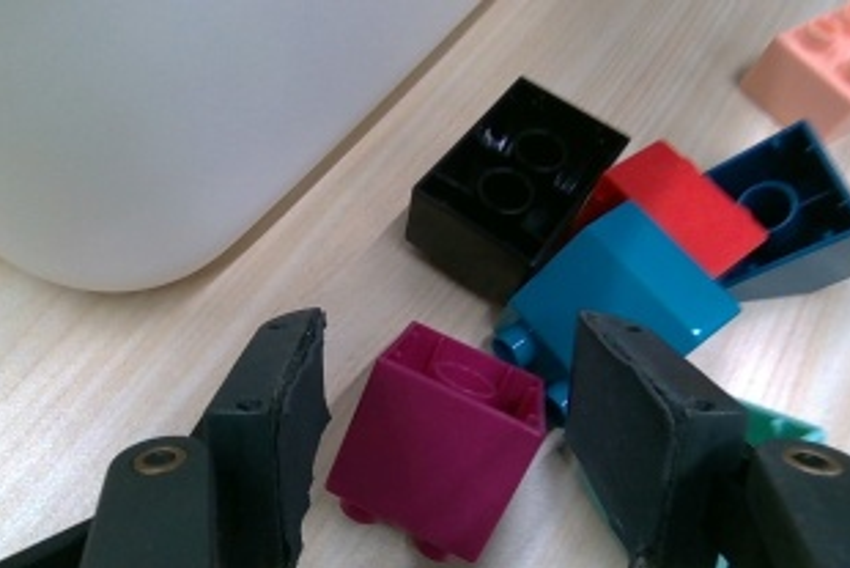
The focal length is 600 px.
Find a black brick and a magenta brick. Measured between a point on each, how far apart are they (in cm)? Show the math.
Black brick: pixel (516, 176), depth ≈ 13.8 cm
Magenta brick: pixel (440, 440), depth ≈ 9.6 cm
Offset in the image plane ≈ 5.7 cm
Depth offset = 13.8 - 9.6 = 4.2 cm
Distance = sqrt(offset in the image plane^2 + depth offset^2) = sqrt(5.7^2 + 4.2^2) = 7.1 cm
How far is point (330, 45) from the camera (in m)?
0.124
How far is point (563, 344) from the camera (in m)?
0.124
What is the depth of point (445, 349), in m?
0.109
